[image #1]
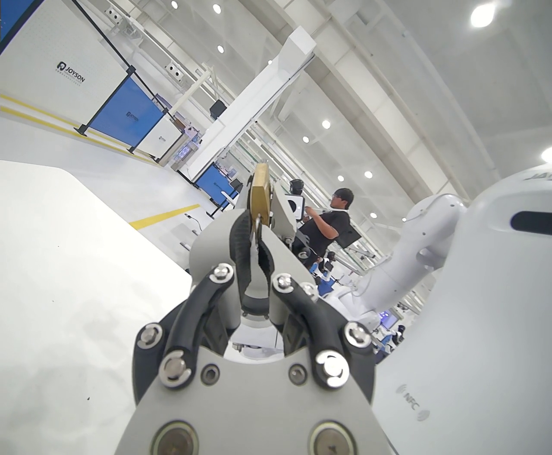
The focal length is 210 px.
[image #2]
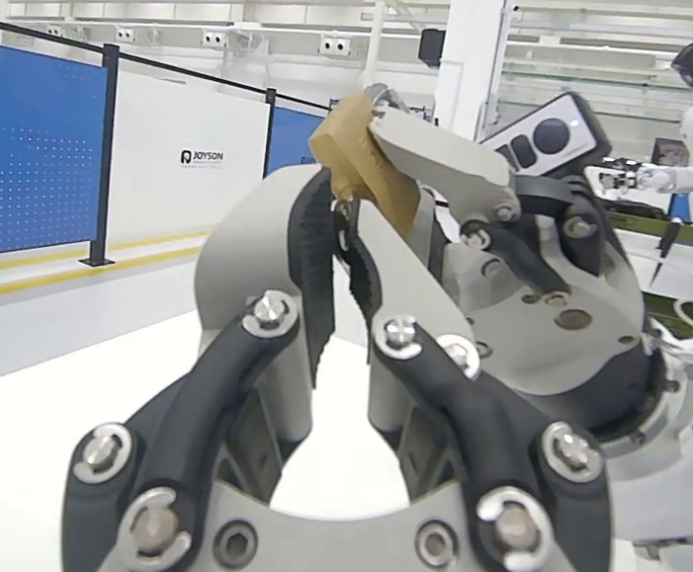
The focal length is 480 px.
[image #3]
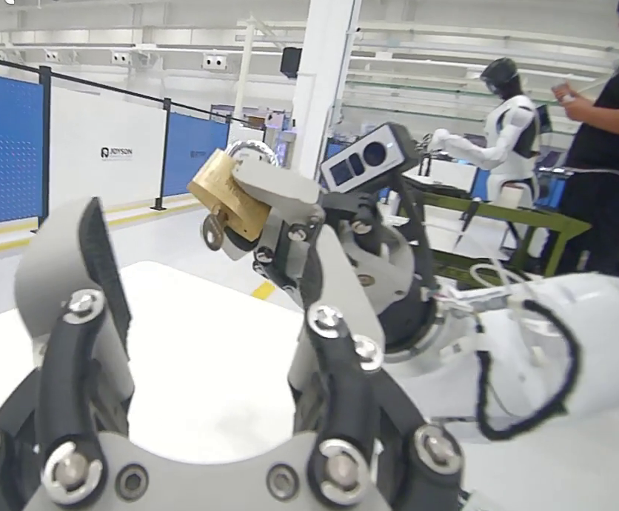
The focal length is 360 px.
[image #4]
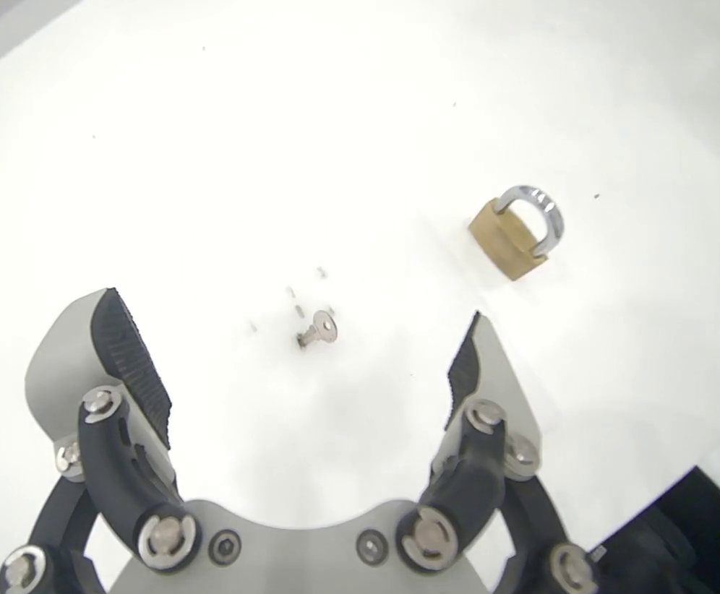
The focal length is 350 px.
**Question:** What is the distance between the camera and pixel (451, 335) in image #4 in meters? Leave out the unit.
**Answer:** 0.2

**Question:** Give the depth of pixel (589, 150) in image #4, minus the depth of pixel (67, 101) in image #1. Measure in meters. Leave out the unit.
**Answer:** -2.0

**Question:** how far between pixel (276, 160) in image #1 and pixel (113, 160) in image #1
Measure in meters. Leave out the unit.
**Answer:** 4.3

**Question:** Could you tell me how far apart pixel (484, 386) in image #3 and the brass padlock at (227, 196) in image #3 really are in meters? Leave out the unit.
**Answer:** 0.2

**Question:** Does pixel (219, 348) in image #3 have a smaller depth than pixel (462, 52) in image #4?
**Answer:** No

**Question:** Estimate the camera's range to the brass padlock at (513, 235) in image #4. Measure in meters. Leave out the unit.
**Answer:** 0.2

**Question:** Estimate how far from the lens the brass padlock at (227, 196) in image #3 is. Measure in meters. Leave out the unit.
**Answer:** 0.2

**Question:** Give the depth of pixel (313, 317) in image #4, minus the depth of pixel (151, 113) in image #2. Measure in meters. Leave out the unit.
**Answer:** -2.4

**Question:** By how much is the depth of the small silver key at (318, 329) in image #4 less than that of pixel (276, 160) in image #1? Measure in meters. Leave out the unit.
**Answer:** 5.9

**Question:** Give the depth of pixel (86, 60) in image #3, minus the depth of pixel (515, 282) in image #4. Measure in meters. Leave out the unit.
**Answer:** 5.4

